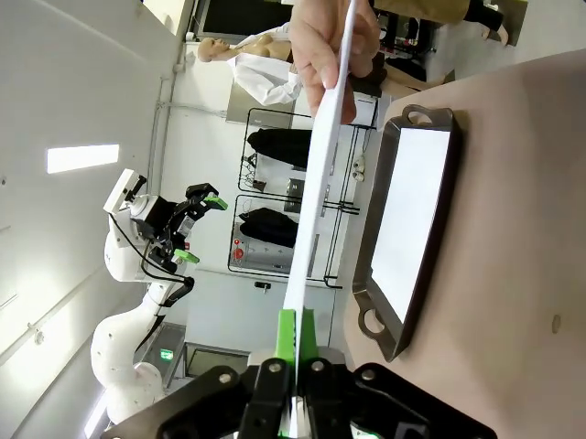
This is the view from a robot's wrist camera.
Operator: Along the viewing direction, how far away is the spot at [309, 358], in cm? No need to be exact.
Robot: About 11 cm from the camera.
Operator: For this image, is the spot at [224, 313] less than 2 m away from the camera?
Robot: no
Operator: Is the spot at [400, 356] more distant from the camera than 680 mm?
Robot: no
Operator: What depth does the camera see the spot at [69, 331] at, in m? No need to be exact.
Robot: 2.26 m or so.
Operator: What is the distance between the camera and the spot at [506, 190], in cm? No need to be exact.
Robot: Maybe 30 cm.
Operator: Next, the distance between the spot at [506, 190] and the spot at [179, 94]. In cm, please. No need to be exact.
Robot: ~456 cm
